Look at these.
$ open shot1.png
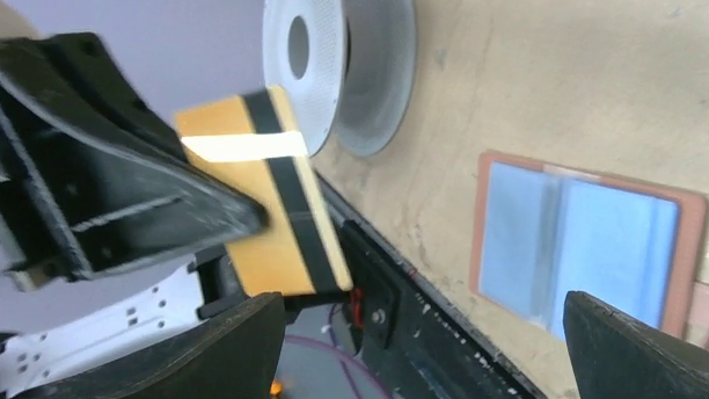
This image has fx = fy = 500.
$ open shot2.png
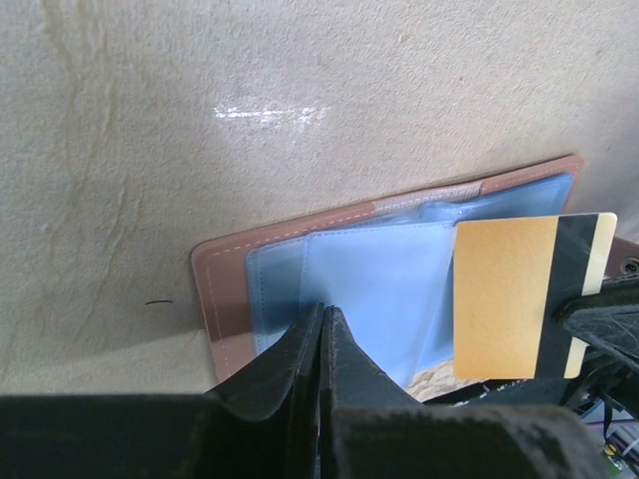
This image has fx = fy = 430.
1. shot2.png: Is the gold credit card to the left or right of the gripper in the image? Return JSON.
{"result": "right"}
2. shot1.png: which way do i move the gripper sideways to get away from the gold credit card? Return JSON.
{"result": "right"}
